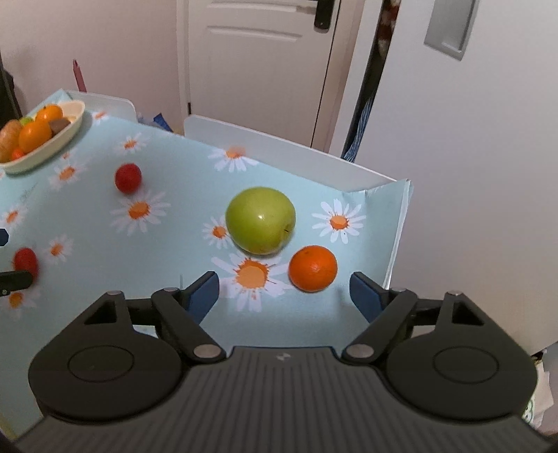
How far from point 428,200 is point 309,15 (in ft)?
3.12

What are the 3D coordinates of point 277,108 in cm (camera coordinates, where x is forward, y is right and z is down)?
(121.0, -2.4, -52.1)

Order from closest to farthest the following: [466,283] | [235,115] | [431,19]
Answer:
[431,19] < [466,283] < [235,115]

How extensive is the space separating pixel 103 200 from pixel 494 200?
495 millimetres

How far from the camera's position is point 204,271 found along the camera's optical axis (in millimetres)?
204

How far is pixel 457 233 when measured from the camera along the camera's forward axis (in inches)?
13.24

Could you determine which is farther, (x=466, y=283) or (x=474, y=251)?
(x=466, y=283)

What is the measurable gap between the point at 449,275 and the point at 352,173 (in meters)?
0.31

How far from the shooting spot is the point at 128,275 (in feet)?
0.62

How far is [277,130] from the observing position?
1.30 m

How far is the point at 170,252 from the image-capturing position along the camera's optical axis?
0.695 ft

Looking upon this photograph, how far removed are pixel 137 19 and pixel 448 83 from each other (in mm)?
1278

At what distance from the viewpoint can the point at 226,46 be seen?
1.06 m

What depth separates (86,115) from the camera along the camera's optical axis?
0.36m

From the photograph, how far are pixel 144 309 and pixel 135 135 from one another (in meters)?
0.33

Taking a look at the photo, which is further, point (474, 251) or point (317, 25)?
point (317, 25)

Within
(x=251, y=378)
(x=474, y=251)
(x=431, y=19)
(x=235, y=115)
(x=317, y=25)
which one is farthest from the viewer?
(x=235, y=115)

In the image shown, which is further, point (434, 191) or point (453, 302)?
point (434, 191)

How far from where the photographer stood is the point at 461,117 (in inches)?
9.20

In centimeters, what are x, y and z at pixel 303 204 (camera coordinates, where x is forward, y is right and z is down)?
(26.8, 2.3, -1.1)

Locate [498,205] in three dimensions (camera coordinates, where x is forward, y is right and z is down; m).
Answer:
(0.274, 0.307, -0.013)

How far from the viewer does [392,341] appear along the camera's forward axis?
6.1cm

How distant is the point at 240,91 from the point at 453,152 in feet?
3.87
